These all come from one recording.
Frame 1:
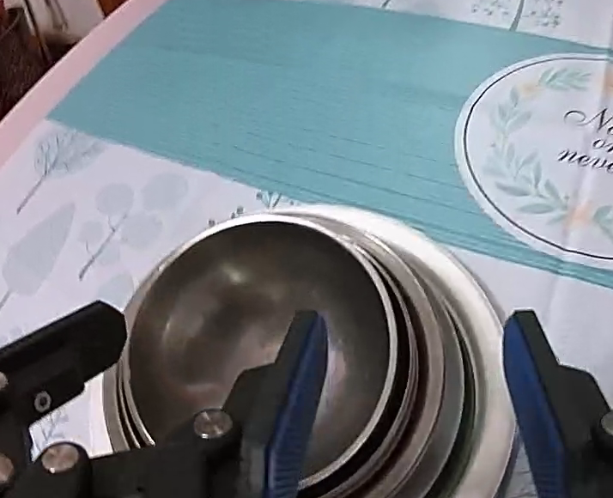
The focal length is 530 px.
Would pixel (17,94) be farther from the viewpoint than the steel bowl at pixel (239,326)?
Yes.
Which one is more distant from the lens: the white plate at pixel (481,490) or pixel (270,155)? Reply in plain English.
Pixel (270,155) is the farther one.
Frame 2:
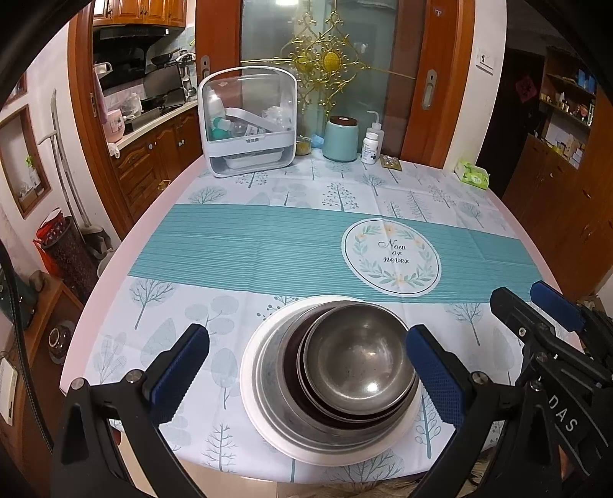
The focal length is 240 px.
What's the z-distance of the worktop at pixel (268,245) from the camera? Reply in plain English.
Maybe 41.9 cm.
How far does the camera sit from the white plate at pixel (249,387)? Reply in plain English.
Maybe 23.4 cm.
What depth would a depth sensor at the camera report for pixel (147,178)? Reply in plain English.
Looks like 127.0 cm.
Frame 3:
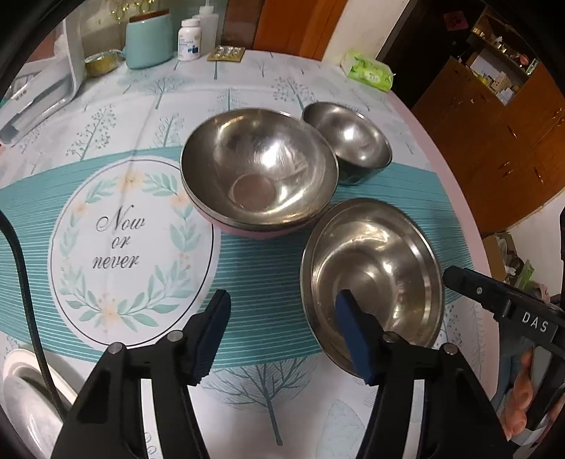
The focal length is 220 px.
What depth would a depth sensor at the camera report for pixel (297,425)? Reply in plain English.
I'd estimate 13.6 cm.
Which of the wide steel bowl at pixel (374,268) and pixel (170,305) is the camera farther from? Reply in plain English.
Probably the wide steel bowl at pixel (374,268).
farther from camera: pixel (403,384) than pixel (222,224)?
No.
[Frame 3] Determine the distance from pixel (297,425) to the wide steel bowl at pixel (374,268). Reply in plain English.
It's about 16.7 cm.
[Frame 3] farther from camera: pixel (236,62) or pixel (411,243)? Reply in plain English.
Pixel (236,62) is deeper.
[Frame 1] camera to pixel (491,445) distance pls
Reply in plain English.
21.4 cm from the camera.
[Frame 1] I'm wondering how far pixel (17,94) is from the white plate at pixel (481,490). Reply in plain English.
roughly 148.9 cm
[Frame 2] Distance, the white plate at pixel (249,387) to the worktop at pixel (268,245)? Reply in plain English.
Roughly 25.1 cm.
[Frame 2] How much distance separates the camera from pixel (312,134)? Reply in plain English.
Looks like 77.3 cm.
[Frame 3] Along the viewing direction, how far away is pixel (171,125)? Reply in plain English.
Looks like 22.7 cm.
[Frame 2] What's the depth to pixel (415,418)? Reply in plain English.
Around 22.4 cm.
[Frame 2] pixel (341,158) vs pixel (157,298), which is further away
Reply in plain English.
Pixel (341,158), by depth.
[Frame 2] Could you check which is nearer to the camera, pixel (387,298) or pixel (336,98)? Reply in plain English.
Pixel (387,298) is closer.
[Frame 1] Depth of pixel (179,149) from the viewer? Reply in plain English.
Somewhere near 40.2 cm.
